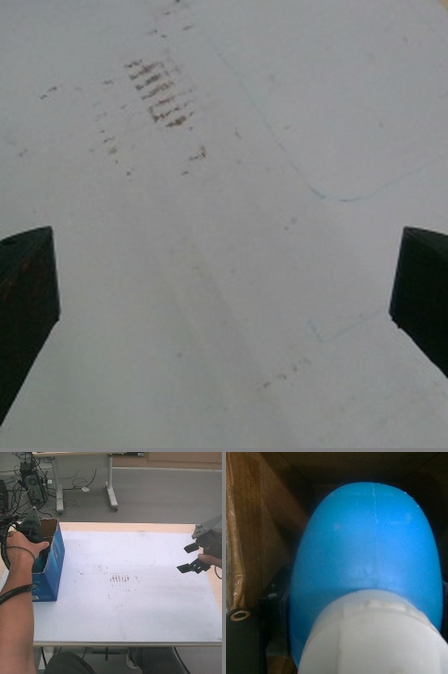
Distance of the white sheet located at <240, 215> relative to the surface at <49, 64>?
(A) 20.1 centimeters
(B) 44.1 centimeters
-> (A)
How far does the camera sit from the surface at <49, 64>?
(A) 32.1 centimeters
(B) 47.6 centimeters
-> (A)
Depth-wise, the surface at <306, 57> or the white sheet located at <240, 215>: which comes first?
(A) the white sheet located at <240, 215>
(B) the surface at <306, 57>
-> (A)
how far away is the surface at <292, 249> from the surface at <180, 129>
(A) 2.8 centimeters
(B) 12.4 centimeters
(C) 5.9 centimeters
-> (B)
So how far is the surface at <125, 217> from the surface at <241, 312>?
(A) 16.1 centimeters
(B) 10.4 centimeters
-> (B)
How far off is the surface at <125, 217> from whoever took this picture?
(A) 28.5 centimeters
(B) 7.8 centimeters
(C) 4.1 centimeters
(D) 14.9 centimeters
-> (A)
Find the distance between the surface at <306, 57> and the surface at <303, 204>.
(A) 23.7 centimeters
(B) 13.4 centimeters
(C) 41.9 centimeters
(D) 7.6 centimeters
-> (B)
